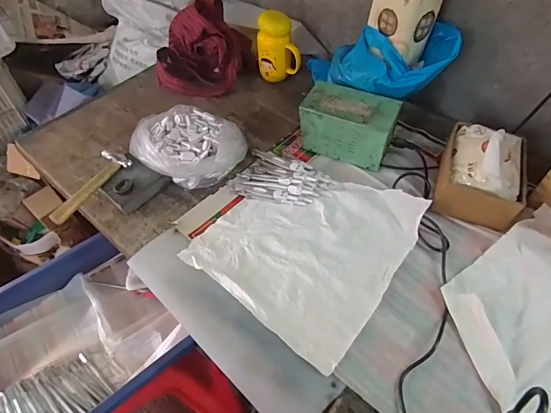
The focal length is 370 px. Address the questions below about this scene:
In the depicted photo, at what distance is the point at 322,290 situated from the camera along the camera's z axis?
20.48 inches

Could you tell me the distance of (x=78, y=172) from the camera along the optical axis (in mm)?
681

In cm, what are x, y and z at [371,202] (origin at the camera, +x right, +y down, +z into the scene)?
(15.9, -0.7, 60.9)

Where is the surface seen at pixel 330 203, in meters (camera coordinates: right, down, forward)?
(0.091, -0.006, 0.610)

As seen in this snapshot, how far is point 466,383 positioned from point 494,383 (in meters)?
0.03

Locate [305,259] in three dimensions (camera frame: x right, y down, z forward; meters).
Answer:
(0.045, 0.079, 0.550)

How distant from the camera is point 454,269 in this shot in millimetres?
544

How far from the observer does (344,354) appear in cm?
46.5

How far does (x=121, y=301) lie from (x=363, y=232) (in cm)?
44.9

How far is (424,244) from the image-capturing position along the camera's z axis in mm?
559

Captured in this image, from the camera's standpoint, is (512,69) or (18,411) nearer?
(18,411)

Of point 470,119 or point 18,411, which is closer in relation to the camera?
point 18,411

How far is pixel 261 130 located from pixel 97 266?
1.387 feet

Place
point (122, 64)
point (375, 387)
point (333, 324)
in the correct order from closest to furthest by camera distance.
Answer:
point (375, 387) → point (333, 324) → point (122, 64)

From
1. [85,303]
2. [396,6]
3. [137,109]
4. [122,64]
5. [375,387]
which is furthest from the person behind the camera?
[122,64]

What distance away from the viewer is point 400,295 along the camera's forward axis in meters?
0.52

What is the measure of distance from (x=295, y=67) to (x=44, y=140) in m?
0.53

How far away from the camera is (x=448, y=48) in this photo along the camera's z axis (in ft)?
2.02

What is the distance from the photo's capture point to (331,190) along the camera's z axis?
623 mm

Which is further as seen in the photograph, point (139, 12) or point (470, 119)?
point (139, 12)

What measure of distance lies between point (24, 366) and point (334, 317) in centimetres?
52.6

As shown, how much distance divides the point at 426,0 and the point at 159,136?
19.14 inches

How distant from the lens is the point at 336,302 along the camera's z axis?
1.666 feet
